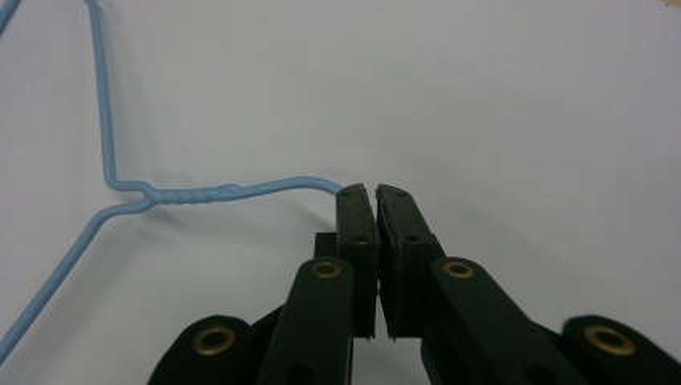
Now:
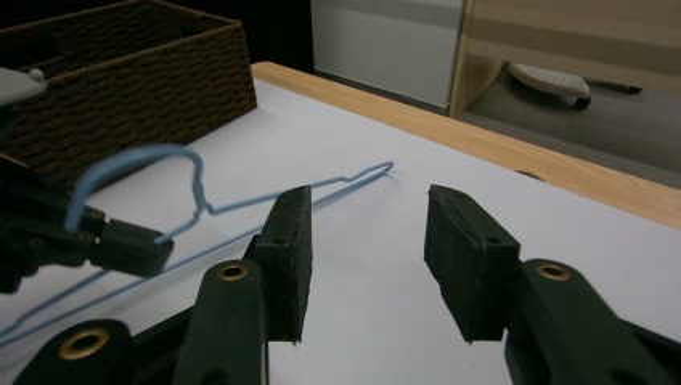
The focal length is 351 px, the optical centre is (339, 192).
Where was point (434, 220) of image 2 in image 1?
on the gripper
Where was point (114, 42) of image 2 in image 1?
out of view
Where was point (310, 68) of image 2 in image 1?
out of view
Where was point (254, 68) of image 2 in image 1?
out of view
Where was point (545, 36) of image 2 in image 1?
out of view
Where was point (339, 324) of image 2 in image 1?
[235, 260]
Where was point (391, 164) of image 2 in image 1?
out of view
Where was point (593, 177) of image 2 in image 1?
out of view
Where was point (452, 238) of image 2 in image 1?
on the gripper
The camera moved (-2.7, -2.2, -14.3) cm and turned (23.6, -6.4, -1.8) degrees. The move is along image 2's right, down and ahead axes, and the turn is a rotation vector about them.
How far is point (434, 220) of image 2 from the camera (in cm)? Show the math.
Match in image 1: it moves with the camera, so can't triangulate
Depth by eye ≈ 9.9 cm
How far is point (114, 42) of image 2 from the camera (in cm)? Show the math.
Match in image 1: out of view, so can't triangulate
Depth by eye ≈ 56.1 cm
